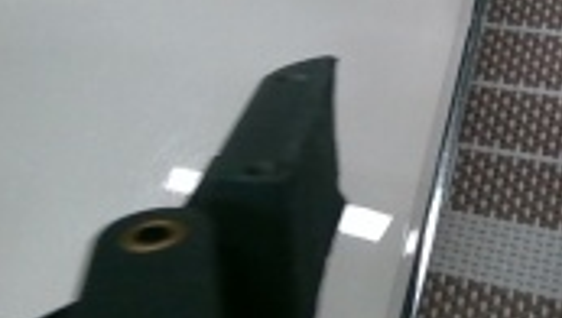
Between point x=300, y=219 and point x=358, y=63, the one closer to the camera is point x=300, y=219.
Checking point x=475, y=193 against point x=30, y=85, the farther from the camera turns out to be point x=30, y=85.
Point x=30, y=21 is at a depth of 0.177 meters.
